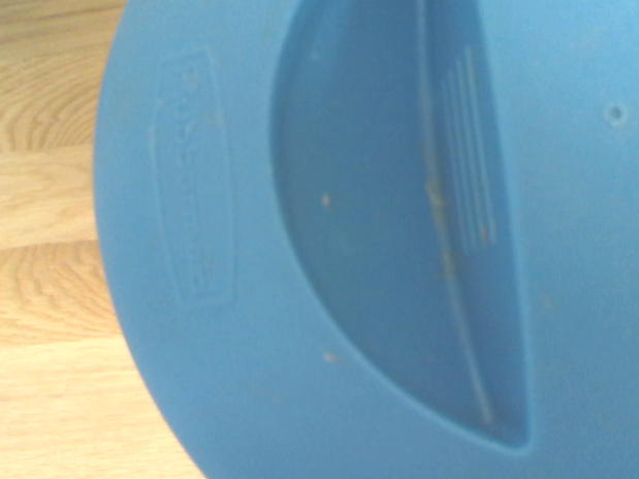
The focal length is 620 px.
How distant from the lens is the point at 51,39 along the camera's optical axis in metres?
0.34

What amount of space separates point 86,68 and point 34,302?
0.13 m

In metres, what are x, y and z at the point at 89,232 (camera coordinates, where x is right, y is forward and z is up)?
(-0.120, 0.328, 0.004)

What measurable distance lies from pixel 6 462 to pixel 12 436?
1.3 cm

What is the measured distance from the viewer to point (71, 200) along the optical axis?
330 millimetres

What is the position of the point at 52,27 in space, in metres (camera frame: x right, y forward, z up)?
(-0.144, 0.341, 0.115)

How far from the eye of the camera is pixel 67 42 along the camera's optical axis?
0.34 meters

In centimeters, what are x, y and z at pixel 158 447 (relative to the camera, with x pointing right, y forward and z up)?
(-8.0, 31.7, -10.4)

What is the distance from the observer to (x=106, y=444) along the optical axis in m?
0.32

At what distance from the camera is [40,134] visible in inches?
13.14

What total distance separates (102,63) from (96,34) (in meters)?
0.02

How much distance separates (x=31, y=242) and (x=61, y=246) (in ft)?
0.05

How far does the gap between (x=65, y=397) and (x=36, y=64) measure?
17.6 centimetres

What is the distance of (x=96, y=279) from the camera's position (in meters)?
0.33

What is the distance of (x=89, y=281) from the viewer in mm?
325

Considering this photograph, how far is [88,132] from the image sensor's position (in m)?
0.33

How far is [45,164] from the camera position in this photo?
332mm

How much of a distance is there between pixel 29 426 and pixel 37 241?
0.09m
